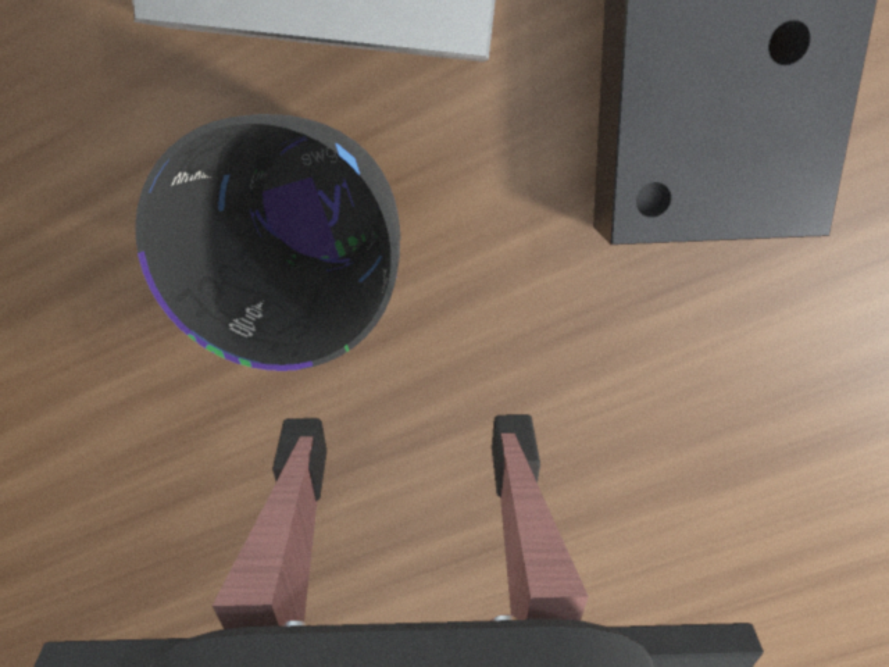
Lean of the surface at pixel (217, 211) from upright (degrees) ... 11
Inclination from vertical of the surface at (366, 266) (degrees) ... 13
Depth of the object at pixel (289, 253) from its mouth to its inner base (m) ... 0.057
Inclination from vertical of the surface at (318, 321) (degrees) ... 6
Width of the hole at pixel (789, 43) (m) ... 0.010
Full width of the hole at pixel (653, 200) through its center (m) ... 0.009
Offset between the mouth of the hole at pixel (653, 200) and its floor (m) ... 0.007
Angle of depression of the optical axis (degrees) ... 67
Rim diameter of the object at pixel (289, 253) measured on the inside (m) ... 0.051
